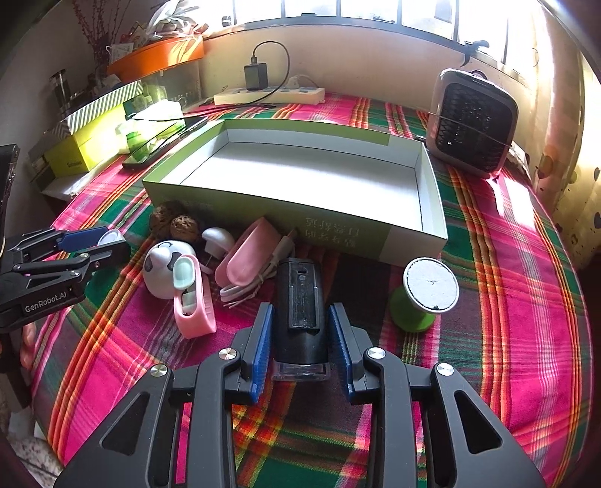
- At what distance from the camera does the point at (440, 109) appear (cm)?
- 20.2 centimeters
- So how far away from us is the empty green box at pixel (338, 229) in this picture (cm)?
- 14.1 centimeters
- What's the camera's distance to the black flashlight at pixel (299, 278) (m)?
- 0.121 meters
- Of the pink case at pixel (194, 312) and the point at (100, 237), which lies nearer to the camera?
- the pink case at pixel (194, 312)
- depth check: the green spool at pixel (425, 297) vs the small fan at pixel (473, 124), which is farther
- the small fan
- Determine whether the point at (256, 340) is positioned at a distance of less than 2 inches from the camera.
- no
